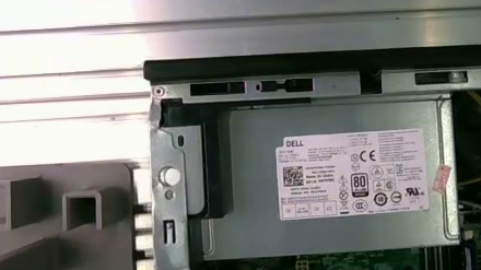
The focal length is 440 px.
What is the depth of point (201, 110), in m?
0.214
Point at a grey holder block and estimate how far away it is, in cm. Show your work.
Position in the image: (24, 210)
Endpoints: (5, 180), (8, 229)
Size in pixels = sqrt((8 - 5)**2 + (229 - 180)**2) = 49 px
Real size ~ 3.8 cm
Distance = focal length * real size / size in pixels = 440 * 3.8 / 49 = 34.1 cm
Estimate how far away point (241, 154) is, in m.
0.223
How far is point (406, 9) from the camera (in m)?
0.390
